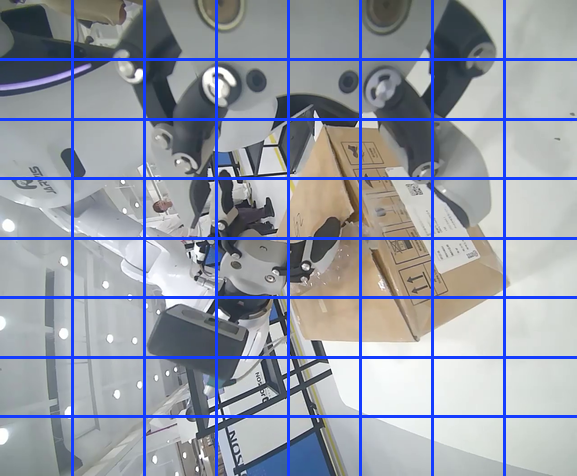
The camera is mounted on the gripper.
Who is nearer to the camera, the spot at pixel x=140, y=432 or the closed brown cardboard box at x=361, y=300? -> closed brown cardboard box at x=361, y=300
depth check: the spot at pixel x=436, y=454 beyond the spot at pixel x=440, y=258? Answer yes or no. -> yes
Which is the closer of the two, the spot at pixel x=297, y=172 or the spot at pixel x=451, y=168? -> spot at pixel x=451, y=168
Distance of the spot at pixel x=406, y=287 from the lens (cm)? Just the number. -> 19.1
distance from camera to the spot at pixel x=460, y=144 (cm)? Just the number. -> 7.0
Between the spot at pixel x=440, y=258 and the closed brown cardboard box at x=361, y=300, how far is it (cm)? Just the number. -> 9.1
